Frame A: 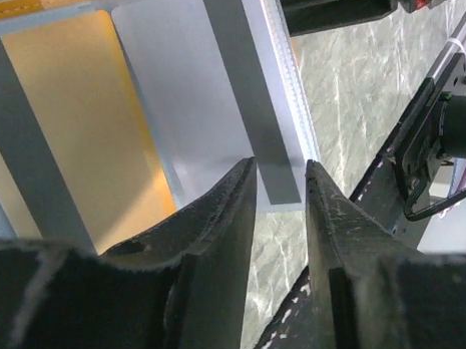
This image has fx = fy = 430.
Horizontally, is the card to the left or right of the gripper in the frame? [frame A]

Left

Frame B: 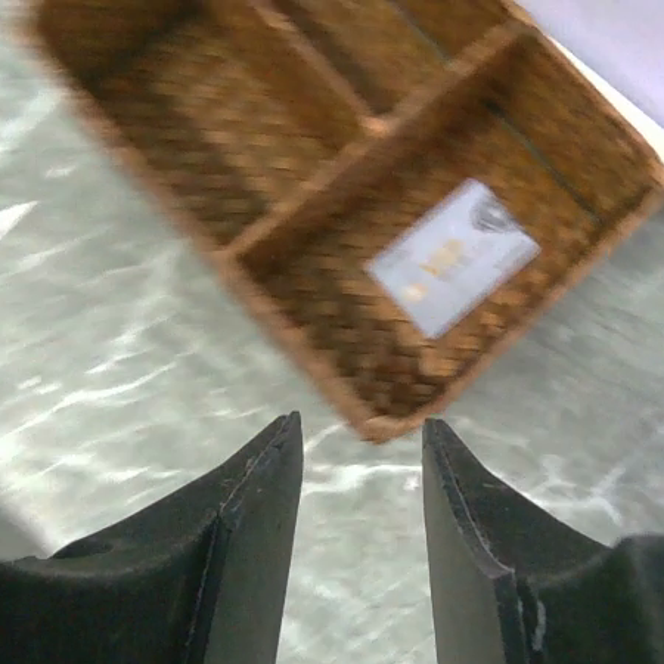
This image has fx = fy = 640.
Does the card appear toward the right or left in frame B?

Right

